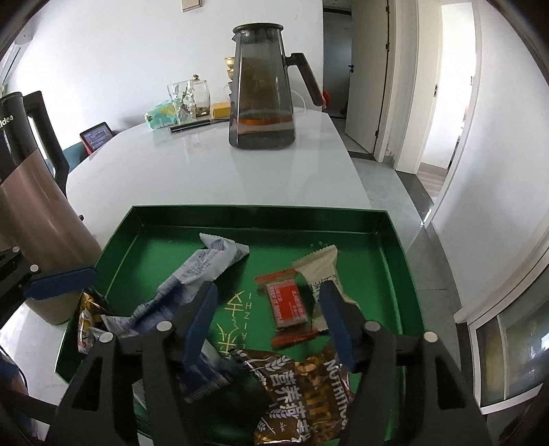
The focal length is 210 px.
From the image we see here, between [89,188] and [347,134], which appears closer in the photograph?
[89,188]

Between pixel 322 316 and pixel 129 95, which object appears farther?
pixel 129 95

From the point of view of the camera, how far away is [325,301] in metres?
0.10

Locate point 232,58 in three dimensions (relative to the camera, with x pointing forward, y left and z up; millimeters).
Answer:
(527, 122, 574)

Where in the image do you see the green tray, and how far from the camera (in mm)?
(394, 240), 176 mm

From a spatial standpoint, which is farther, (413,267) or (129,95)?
(413,267)

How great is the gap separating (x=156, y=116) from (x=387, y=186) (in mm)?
1788

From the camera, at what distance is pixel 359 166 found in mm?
1862

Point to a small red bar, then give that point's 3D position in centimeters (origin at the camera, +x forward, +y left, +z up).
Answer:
[286,303], at (15.1, -1.3, -5.5)

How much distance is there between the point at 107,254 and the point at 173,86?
53.4 centimetres

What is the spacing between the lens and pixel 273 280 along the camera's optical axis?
16.7cm

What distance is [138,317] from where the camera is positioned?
0.12 metres

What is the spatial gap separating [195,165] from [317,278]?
30.5 cm

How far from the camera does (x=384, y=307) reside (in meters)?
0.16

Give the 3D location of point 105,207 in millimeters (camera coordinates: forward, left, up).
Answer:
(285, 286, 39)

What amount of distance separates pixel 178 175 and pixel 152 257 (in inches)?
7.14

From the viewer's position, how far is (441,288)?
0.92 metres

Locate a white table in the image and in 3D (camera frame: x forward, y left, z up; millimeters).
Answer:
[213, 171], at (332, 93, 96)

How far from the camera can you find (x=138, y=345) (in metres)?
0.06

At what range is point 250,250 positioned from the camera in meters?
0.21
